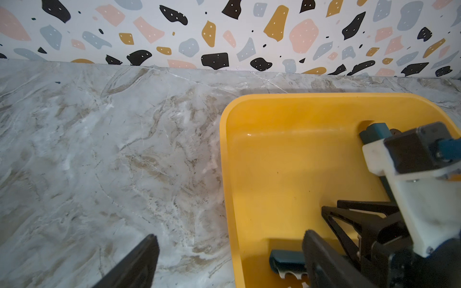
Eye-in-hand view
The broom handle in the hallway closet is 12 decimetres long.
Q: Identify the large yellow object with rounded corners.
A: It is an open plastic bin.
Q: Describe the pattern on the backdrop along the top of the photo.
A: Terrazzo-style irregular speckles
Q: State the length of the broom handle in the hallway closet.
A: 12 decimetres
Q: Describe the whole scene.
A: A yellow bin holding some dark teal, black and white items sits on a grey marbled surface. Behind it is a white backdrop with colourful speckles. Blurry dark gripper fingers reach in from the bottom edge.
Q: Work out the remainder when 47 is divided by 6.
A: 5
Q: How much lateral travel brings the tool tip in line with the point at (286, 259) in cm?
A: right 6.6
